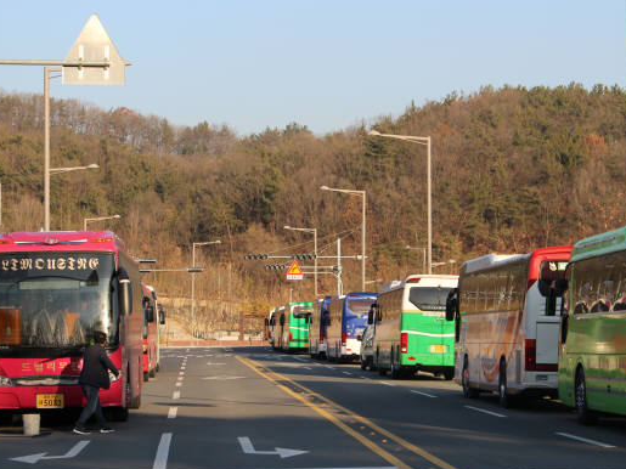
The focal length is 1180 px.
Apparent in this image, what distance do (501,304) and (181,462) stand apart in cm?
1328

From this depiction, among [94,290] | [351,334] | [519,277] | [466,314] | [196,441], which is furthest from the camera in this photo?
[351,334]

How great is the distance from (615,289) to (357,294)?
3862 centimetres

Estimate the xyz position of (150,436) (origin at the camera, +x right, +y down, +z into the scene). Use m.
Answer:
(-2.51, 3.13, 18.33)

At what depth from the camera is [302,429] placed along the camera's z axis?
19163mm

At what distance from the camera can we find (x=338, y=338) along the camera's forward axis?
59.6 metres

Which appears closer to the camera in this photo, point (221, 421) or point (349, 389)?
point (221, 421)

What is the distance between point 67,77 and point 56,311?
424 cm

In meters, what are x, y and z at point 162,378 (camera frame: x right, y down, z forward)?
(-5.09, 4.87, 40.14)

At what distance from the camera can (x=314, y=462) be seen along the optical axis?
1433 cm

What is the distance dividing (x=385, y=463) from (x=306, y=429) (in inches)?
205

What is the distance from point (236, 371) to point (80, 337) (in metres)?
24.7

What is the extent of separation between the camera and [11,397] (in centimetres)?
1976

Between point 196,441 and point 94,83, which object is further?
point 94,83

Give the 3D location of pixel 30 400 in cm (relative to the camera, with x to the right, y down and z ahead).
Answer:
(-468, 275, 1976)

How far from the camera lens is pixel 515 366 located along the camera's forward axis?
81.3 feet

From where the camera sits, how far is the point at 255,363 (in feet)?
176

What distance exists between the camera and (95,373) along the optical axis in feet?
62.4

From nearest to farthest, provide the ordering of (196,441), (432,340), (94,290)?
(196,441) < (94,290) < (432,340)

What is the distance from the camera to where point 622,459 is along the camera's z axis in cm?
1465

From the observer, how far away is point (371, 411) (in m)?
23.3

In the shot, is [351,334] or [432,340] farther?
[351,334]

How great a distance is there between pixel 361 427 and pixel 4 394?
5944 mm
